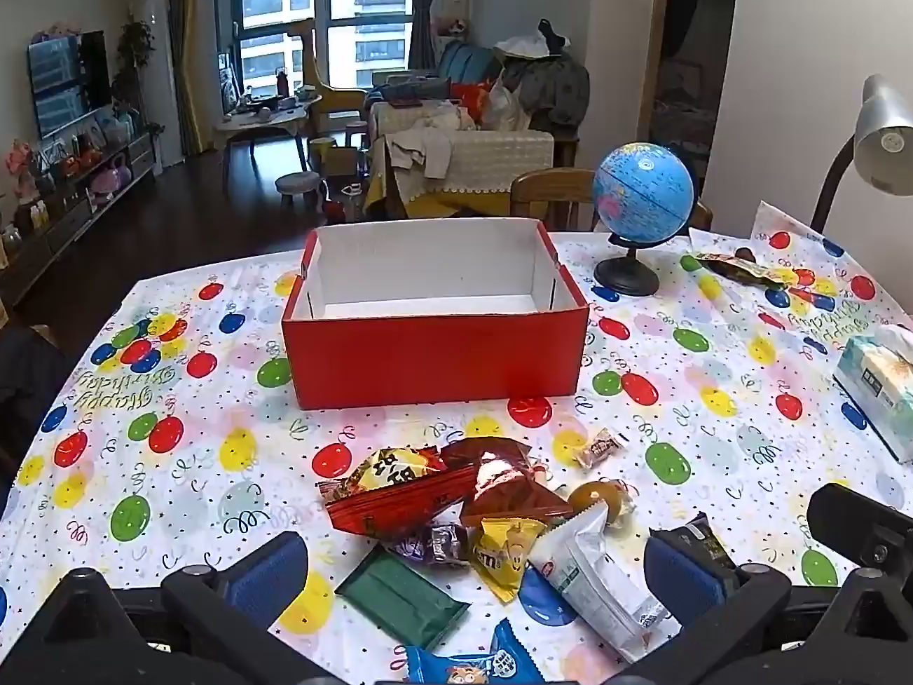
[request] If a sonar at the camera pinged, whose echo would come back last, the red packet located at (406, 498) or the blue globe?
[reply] the blue globe
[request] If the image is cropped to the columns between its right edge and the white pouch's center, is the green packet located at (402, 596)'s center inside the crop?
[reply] no
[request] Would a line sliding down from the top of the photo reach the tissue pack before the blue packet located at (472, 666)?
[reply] yes
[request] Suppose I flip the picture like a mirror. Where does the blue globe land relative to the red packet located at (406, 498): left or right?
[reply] left
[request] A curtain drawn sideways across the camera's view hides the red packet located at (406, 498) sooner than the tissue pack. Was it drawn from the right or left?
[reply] left
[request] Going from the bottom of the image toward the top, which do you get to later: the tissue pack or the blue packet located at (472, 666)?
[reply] the tissue pack
